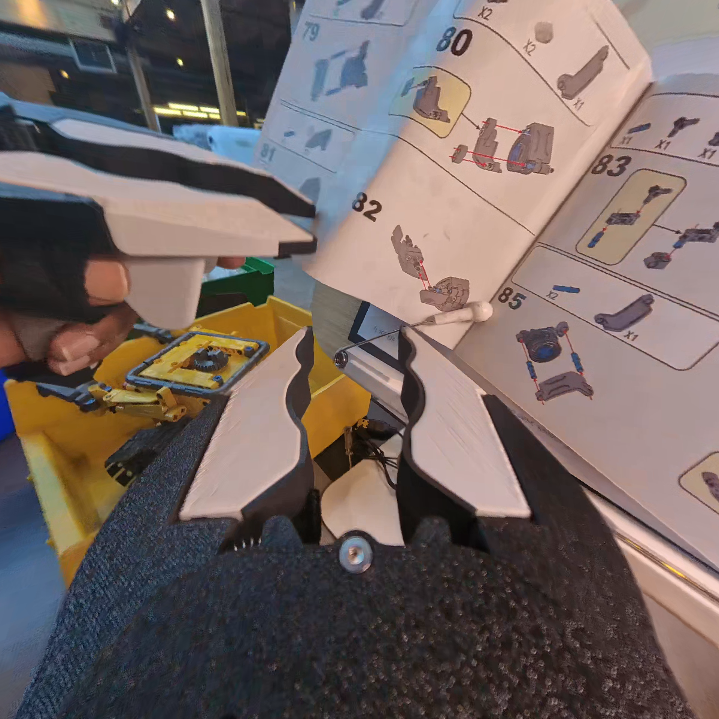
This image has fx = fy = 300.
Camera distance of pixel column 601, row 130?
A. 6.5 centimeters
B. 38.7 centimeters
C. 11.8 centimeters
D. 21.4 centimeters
C.
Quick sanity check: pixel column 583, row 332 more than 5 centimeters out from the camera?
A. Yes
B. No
A.
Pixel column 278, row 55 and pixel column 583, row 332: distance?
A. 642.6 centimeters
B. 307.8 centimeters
A.
